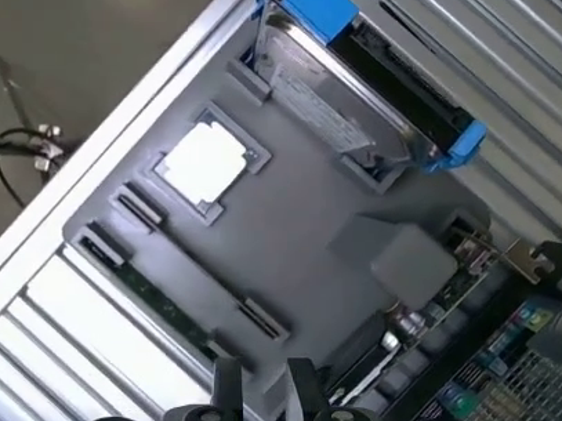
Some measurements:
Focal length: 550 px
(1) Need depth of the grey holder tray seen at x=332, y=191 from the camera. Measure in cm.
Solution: 37.6 cm
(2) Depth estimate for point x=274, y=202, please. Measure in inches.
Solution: 14.7 in
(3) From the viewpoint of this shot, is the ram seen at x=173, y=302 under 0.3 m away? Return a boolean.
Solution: false
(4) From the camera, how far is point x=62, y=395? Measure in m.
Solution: 0.375 m
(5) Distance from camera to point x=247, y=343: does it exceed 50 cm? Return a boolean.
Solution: false
